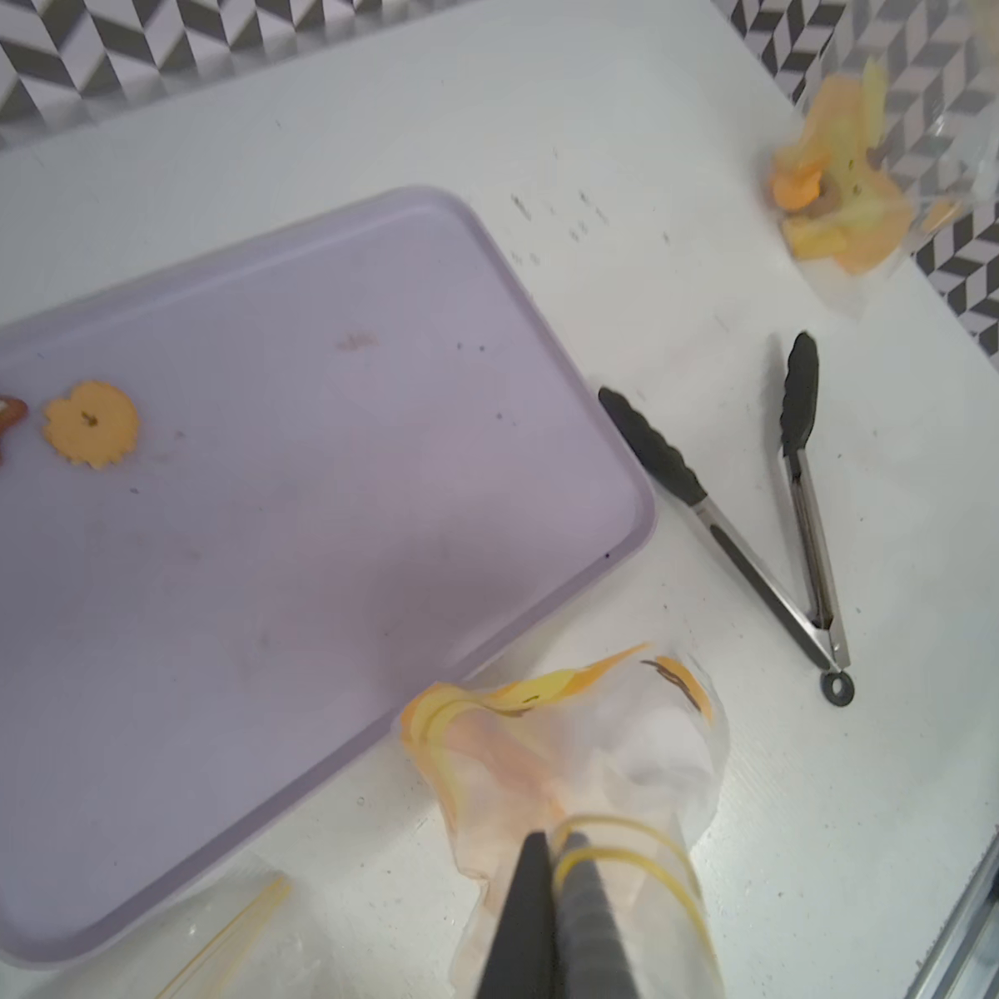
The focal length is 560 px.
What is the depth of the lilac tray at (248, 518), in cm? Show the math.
Physical size ~ 28.7 cm
Opposite edges: (89, 299), (344, 766)
Size in pixels = sqrt((344 - 89)**2 + (766 - 299)**2) = 532 px
Distance = focal length * physical size / size in pixels = 560 * 28.7 / 532 = 30.2 cm
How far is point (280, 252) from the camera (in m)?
0.36
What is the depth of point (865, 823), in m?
0.37
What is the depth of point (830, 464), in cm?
43.7
